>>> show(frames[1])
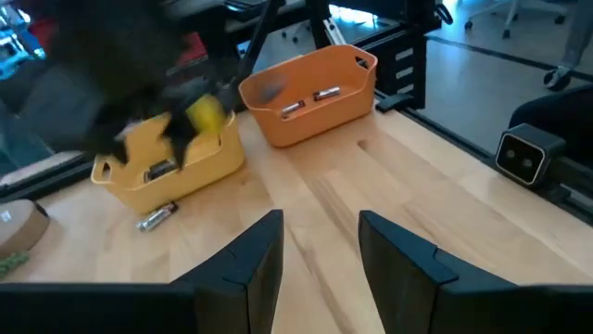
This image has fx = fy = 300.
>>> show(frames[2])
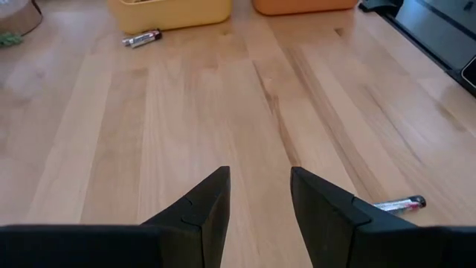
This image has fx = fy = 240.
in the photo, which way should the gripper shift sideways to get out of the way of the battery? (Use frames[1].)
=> Right
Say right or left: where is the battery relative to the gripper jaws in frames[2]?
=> Right
